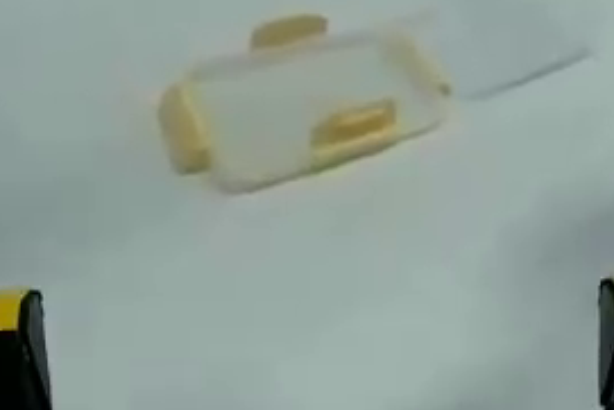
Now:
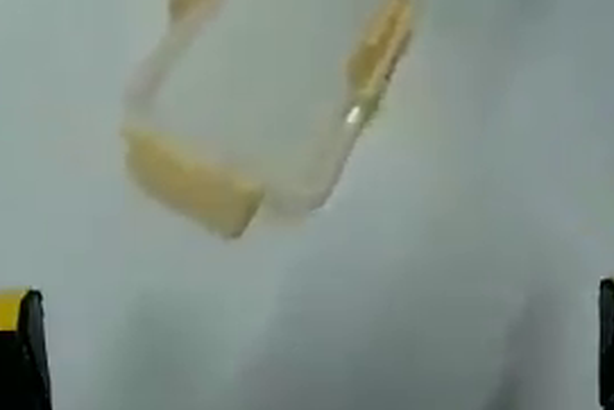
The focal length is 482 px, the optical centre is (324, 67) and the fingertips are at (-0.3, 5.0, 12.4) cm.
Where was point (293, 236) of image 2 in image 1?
[218, 200]
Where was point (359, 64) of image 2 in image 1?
[325, 131]
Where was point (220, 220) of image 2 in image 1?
[178, 158]
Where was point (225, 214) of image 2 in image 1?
[183, 155]
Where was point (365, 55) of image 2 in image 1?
[334, 129]
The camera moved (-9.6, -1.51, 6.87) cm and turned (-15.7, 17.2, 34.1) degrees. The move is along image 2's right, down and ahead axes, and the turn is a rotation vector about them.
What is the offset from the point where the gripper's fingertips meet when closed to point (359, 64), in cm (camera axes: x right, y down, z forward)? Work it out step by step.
In image 1: (325, 131)
Lens distortion: small
Without the rotation = (325, 131) rotated by (15.7, -17.2, -34.1) degrees = (182, 37)
Parallax in x = 182 - 359 = -177 px
Pixels from centre = 182 - 324 = -142 px
Depth = (focal length * move right - pixels from centre * move ahead) / parallax = (482 * (-9.6) - (-142) * 6.87) / (-177) = (-4627.2 - (-975.54)) / (-177) = -3651.66 / (-177) = 20.6 cm
Right of the camera = (x - centre x) * depth / focal length = (359 - 324) * 20.6 / 482 = 1.5 cm
Down from the camera = (y - centre y) * depth / focal length = (64 - 67) * 20.6 / 482 = -0.1 cm
Offset = (right, down, depth) - fingertips = (1.5, -0.1, 20.6) - (-0.3, 5.0, 12.4) = (1.8, -5.1, 8.2) cm
Between the fingers? no
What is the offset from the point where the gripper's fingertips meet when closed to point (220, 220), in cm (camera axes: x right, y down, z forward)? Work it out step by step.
In image 1: (178, 158)
Lens distortion: small
Without the rotation = (178, 158) rotated by (15.7, -17.2, -34.1) degrees = (66, 151)
Parallax in x = 66 - 220 = -154 px
Pixels from centre = 66 - 324 = -258 px
Depth = (focal length * move right - pixels from centre * move ahead) / parallax = (482 * (-9.6) - (-258) * 6.87) / (-154) = (-4627.2 - (-1772.46)) / (-154) = -2854.74 / (-154) = 18.5 cm
Right of the camera ~ -4.2 cm
Down from the camera ~ 6.2 cm
Offset = (right, down, depth) - fingertips = (-4.2, 6.2, 18.5) - (-0.3, 5.0, 12.4) = (-3.9, 1.2, 6.1) cm
Between the fingers? no
